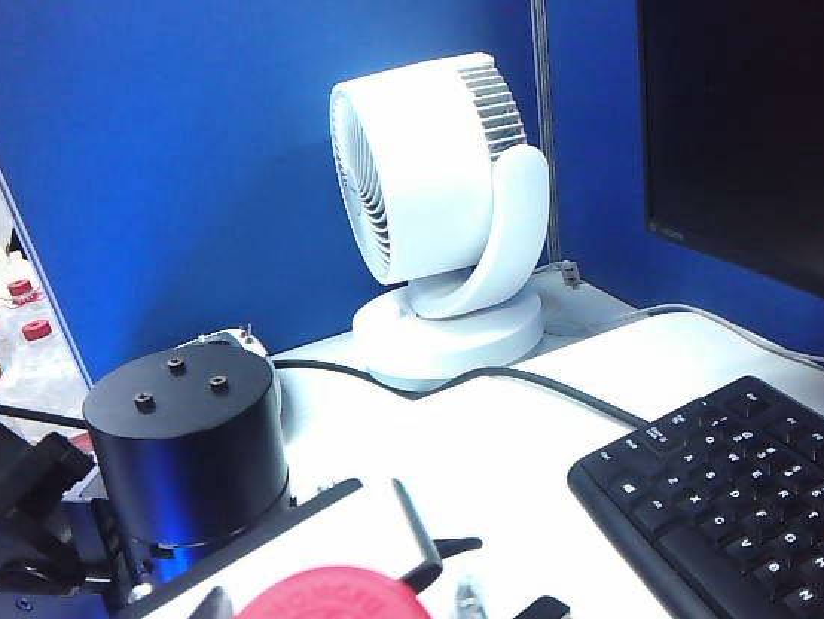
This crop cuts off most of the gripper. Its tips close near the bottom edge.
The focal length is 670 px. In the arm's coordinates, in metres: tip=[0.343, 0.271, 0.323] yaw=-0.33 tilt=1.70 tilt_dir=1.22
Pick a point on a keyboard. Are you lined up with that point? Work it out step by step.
Keyboard: pixel (732, 503)
Going straight down, the gripper lands: below the image
Gap right in the image ≈ 0.163 m
Gap up in the image ≈ 0.238 m
Image right, in the arm's axes = (cos(yaw), sin(yaw)) = (cos(-0.33), sin(-0.33)) = (0.946, -0.324)
Image up, in the arm's axes = (-sin(yaw), cos(yaw)) = (0.324, 0.946)
Move = gap right × image right + gap up × image up = 0.163 × (0.946, -0.324) + 0.238 × (0.324, 0.946) = (0.231, 0.172) m
Goal = tip + move = (0.343, 0.271) + (0.231, 0.172) = (0.574, 0.443) m
Distance to move = √(0.231² + 0.172²) = 0.288 m
Lined up (within 0.02 m)? 0.288 ≥ 0.02, so no
